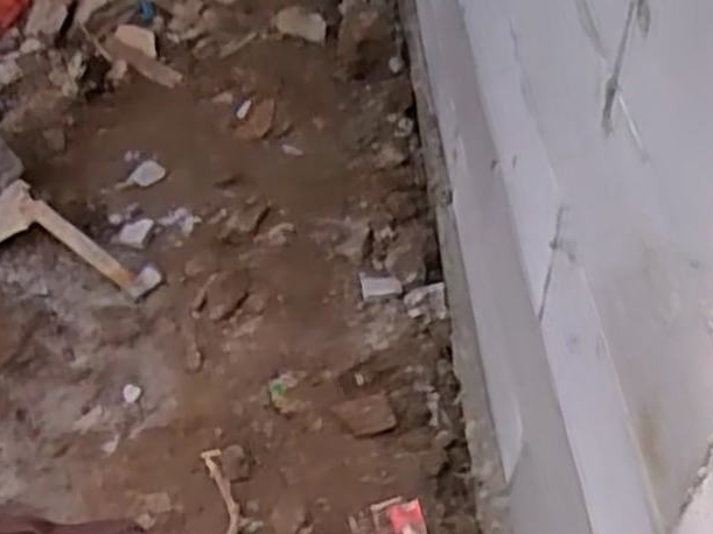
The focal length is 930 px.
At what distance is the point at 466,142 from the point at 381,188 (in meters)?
0.37

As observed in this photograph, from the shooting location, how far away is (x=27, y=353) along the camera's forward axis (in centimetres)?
170.3

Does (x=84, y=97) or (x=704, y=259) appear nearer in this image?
(x=704, y=259)

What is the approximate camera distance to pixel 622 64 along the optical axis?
0.70 meters

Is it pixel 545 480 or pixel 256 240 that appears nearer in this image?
pixel 545 480

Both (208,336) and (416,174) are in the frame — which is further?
(416,174)

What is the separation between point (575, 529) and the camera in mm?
1227

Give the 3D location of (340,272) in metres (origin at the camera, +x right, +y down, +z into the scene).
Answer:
(-0.032, 0.010, 1.800)

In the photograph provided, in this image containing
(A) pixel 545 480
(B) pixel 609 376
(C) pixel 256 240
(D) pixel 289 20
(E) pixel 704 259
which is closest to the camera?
(E) pixel 704 259

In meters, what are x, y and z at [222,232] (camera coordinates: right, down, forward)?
(-0.270, -0.069, 1.871)

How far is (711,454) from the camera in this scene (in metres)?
0.59

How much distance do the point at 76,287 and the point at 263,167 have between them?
46.2 centimetres

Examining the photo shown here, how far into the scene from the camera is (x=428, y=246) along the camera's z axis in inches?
70.75

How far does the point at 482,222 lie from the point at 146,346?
0.64 meters

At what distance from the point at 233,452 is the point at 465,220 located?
561mm

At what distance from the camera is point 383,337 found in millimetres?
1672

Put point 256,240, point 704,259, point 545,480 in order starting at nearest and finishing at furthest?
point 704,259 < point 545,480 < point 256,240

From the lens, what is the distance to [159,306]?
1771mm

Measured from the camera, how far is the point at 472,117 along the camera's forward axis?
1568 mm

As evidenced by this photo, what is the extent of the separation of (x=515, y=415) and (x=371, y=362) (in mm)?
361

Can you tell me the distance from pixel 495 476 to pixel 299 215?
73.2 cm

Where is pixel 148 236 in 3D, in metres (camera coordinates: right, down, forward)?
(-0.418, -0.062, 1.872)

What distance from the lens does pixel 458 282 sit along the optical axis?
5.329 ft
